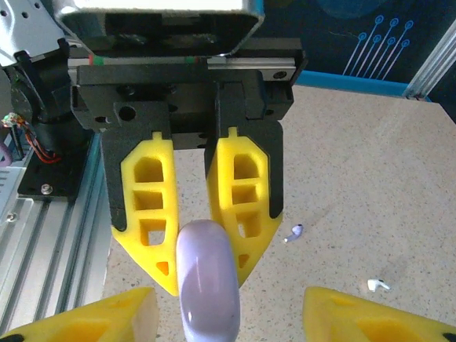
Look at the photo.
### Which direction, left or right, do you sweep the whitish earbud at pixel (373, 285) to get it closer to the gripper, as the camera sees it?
Left

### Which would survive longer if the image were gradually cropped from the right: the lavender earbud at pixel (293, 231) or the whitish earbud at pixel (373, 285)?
The lavender earbud

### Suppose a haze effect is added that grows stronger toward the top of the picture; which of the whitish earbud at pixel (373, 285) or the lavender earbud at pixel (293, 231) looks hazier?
The lavender earbud

